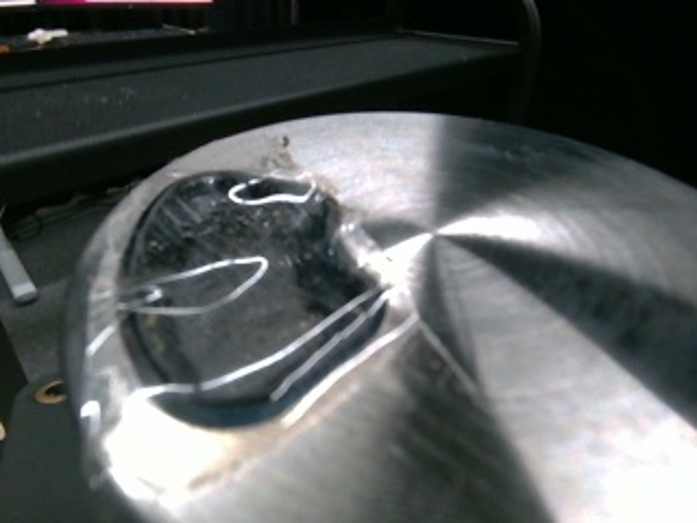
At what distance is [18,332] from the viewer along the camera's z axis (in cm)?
135.5

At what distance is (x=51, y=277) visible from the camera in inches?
62.42

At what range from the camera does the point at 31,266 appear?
1629 mm

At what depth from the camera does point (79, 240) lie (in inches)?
71.06

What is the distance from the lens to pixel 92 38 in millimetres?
1488

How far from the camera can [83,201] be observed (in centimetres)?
204.6
